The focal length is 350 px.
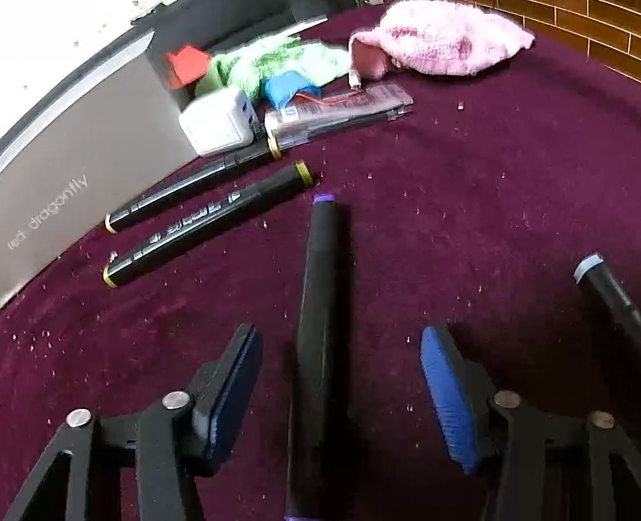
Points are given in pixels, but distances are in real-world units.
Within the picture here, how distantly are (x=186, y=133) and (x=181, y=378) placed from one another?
6.77 inches

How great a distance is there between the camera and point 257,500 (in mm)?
106

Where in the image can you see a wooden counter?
[620,20]

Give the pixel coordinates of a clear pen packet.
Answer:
(338, 111)

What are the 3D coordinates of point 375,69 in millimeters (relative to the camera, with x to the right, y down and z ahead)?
(41, -145, 235)

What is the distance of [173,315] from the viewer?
0.559 feet

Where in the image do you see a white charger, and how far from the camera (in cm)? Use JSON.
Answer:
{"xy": [219, 122], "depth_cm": 22.0}

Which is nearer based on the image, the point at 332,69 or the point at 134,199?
the point at 134,199

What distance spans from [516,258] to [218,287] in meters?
0.141

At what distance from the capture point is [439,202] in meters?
0.162

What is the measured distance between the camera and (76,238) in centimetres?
24.4

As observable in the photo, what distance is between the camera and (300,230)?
0.179m

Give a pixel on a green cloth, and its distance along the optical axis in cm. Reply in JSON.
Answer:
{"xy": [275, 60], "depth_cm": 29.4}

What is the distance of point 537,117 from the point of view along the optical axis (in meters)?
0.175

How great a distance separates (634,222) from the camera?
0.116 metres

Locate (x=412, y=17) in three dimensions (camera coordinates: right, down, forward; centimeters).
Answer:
(7.4, -20.1, 22.9)

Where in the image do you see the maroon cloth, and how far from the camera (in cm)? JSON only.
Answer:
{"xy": [536, 201], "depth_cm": 14.3}

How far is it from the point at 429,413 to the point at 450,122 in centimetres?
17.0

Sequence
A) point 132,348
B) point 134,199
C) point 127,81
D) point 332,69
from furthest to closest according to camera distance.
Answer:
point 332,69, point 134,199, point 127,81, point 132,348

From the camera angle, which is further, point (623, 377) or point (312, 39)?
point (312, 39)

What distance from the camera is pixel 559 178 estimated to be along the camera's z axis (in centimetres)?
14.5

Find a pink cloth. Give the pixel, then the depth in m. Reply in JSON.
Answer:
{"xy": [445, 37], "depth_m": 0.207}

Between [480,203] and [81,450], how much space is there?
0.178 m
